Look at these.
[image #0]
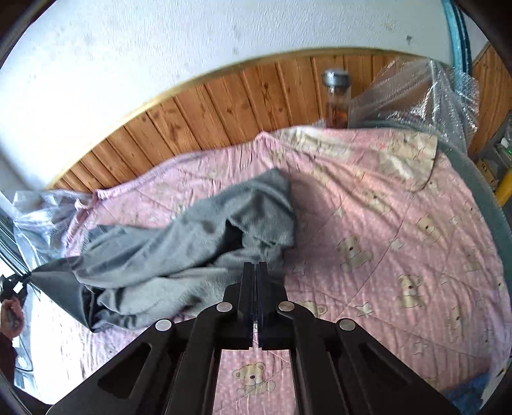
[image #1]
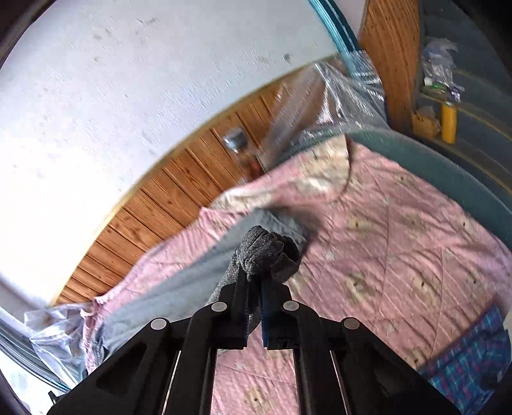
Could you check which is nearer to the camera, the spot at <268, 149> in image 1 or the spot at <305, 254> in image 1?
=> Pretty sure it's the spot at <305, 254> in image 1.
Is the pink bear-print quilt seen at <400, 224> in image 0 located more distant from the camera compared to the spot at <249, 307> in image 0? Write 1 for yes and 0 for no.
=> 1
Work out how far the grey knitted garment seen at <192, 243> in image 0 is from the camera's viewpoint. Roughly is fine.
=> The grey knitted garment seen at <192, 243> in image 0 sits about 0.37 metres away.
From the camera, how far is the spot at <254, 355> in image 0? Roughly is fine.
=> 0.25 metres.
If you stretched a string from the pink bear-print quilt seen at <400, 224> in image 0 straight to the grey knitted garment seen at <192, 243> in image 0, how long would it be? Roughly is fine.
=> Best guess: 0.40 metres.
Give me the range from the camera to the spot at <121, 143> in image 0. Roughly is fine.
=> 0.51 metres.
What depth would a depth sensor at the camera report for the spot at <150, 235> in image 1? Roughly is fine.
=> 0.64 metres.
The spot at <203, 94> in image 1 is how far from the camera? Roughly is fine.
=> Close to 0.47 metres.
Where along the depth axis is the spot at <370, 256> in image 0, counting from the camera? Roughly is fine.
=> 0.28 metres or so.
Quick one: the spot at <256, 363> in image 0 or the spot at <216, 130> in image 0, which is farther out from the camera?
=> The spot at <216, 130> in image 0.
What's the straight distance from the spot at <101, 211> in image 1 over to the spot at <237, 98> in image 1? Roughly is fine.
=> My estimate is 0.57 metres.
